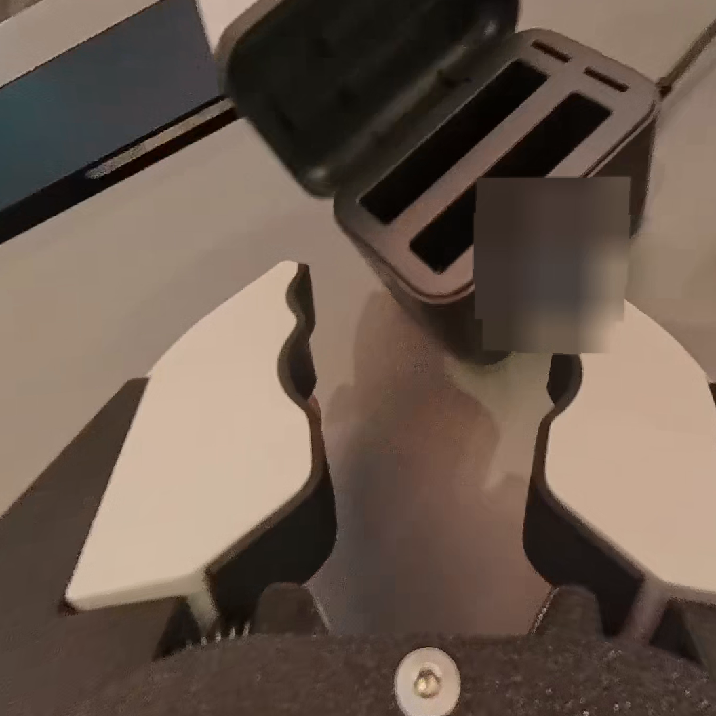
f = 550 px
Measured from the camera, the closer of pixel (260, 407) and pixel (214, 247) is pixel (260, 407).
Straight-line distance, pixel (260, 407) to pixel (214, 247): 14.2 cm.
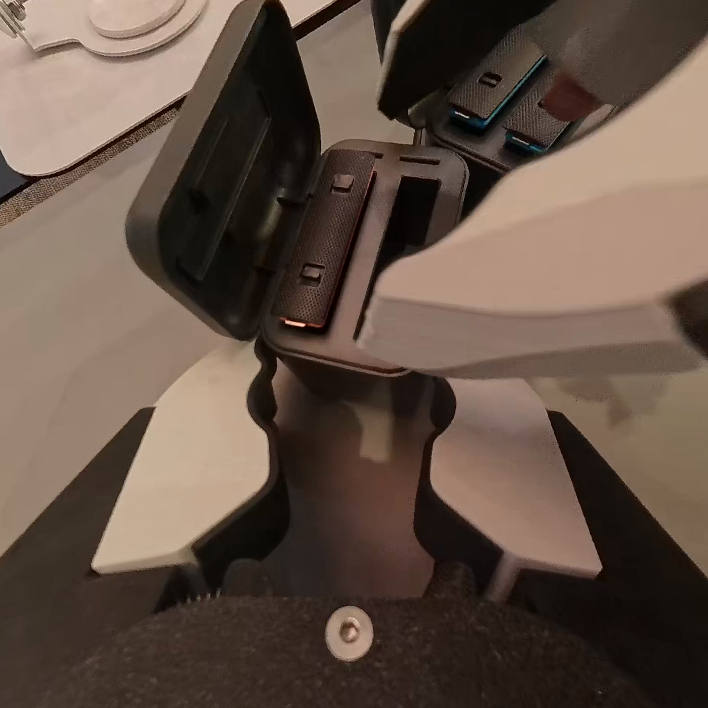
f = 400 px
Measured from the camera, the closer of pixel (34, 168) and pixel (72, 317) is pixel (72, 317).
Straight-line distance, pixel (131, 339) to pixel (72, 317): 3.4 cm.
